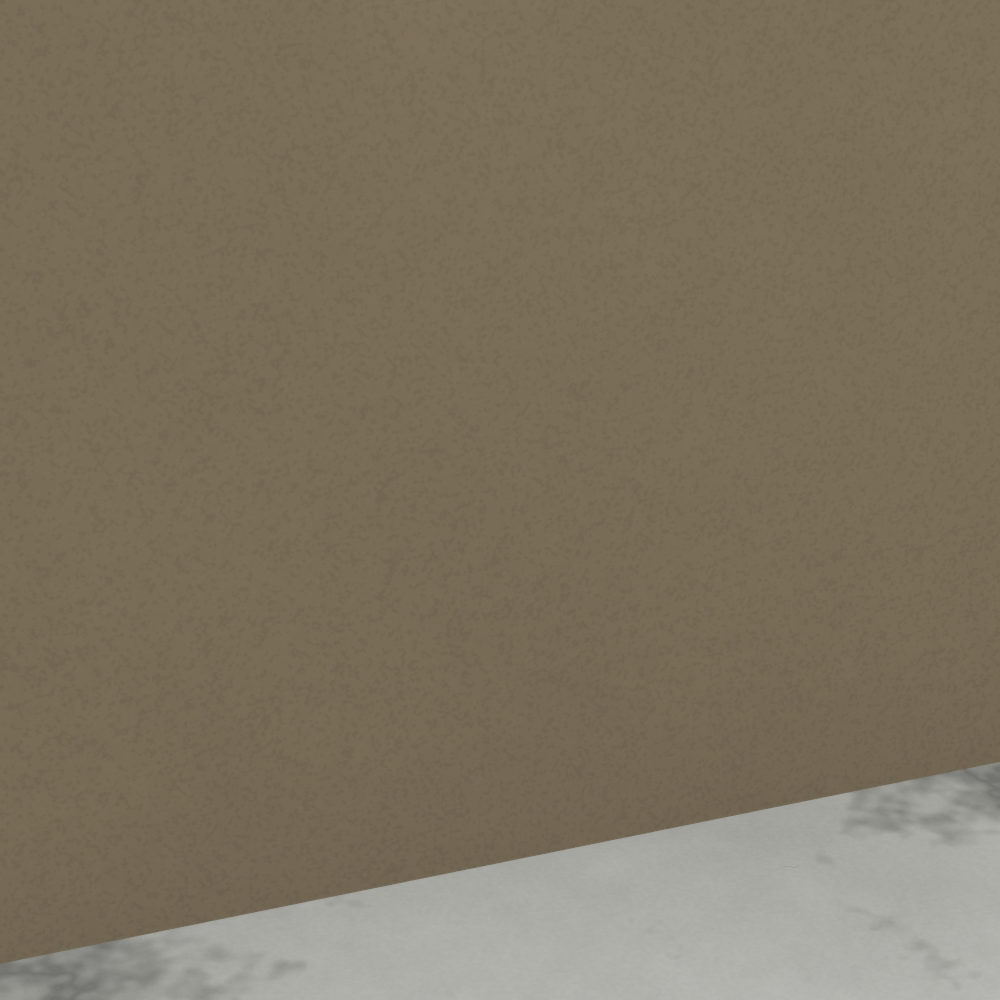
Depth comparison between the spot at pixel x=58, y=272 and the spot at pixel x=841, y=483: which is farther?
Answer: The spot at pixel x=841, y=483
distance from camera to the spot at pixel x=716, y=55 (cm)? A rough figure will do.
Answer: 33 cm
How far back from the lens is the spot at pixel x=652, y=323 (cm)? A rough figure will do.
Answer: 34 cm
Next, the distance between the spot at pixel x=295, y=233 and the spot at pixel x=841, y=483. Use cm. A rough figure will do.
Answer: 10 cm
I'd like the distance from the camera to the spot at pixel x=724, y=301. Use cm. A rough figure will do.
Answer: 34 cm
